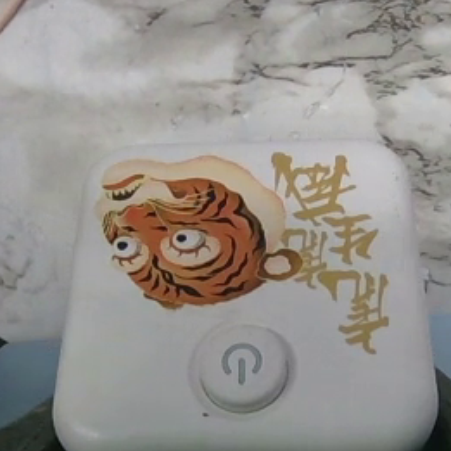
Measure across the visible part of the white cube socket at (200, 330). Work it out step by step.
Real size ≈ 5.4 cm
Endpoints: (64, 334), (427, 326)
Size in pixels = sqrt((427 - 64)^2 + (334 - 326)^2) = 363 px
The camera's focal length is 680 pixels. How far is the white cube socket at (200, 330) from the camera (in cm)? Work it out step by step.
Distance = focal length * real size / size in pixels = 680 * 5.4 / 363 = 10.1 cm
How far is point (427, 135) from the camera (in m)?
0.200
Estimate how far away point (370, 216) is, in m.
0.111
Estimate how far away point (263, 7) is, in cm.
21.3
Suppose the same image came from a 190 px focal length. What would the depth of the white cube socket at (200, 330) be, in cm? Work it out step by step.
Distance = focal length * real size / size in pixels = 190 * 5.4 / 363 = 2.8 cm
